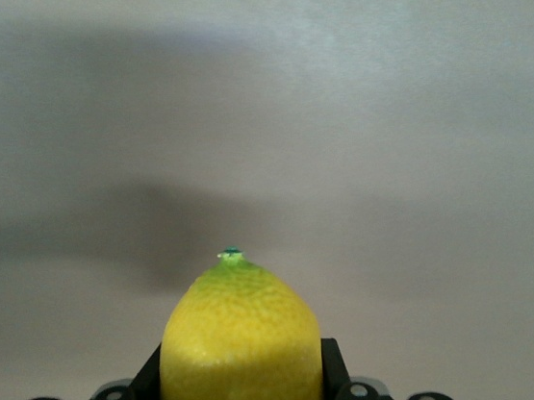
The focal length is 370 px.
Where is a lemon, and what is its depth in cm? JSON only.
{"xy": [242, 366], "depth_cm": 11.2}
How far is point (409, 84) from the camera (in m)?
0.229
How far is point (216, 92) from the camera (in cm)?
22.1
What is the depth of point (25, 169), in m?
0.229
